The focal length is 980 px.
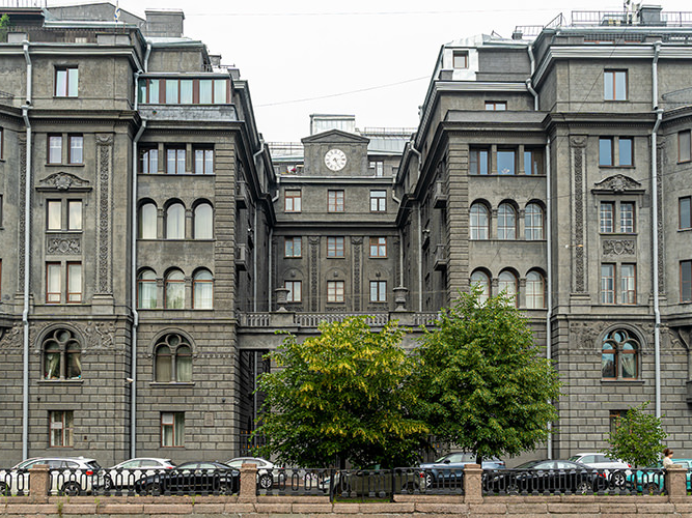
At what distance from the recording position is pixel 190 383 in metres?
48.0

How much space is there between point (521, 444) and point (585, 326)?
990cm

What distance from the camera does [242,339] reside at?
165 feet

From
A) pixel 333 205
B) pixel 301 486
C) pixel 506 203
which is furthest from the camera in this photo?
pixel 333 205

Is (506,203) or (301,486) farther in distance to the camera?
(506,203)

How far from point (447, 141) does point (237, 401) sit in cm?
1728

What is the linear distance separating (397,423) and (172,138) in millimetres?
21053

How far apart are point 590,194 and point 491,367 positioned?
1363 cm

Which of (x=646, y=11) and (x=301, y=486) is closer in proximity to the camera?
(x=301, y=486)

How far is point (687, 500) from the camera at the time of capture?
32.6m

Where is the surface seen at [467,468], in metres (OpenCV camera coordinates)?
(3.99, 6.91, 32.14)

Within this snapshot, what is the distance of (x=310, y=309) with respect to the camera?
3040 inches

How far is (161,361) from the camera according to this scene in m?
48.8

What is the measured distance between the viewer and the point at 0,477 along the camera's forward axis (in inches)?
1288

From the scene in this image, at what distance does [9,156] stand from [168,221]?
8.32 meters

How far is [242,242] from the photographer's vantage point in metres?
54.9

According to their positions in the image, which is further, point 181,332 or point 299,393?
point 181,332

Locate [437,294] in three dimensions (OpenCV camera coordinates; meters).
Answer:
(5.25, 2.06, 56.22)

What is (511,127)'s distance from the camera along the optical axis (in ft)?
165

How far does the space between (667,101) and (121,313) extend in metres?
29.0

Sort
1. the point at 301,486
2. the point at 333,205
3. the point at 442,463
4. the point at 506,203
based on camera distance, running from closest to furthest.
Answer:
the point at 301,486, the point at 442,463, the point at 506,203, the point at 333,205

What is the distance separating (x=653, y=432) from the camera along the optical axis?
3939 cm

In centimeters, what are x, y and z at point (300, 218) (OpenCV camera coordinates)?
(-364, -327, 7790)
